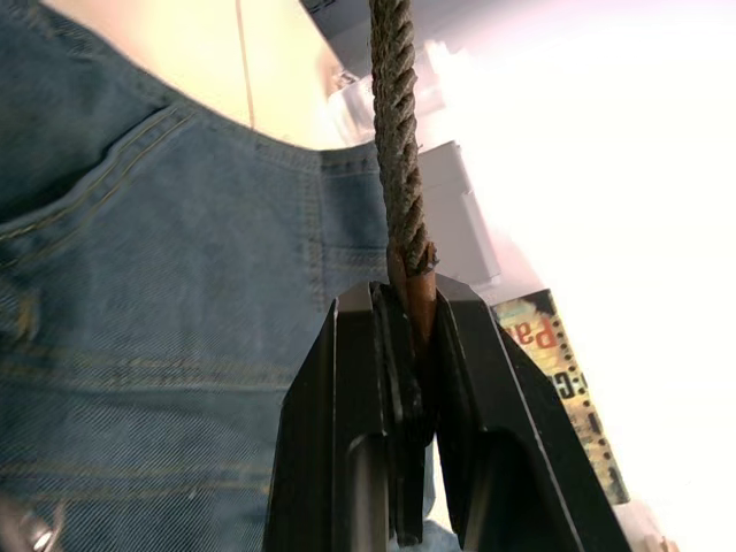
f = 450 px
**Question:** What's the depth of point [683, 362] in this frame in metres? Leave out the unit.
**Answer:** 0.542

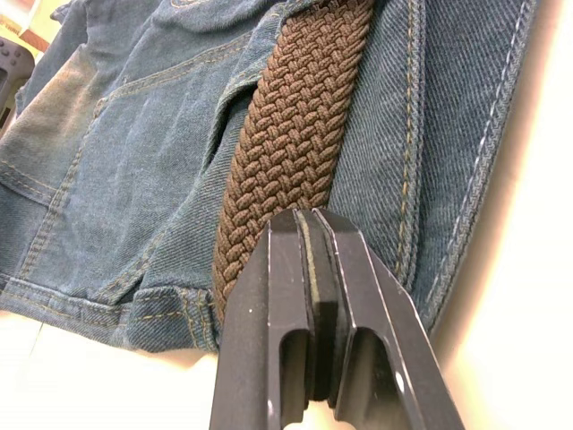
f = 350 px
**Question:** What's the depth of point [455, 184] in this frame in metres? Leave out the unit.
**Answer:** 0.087

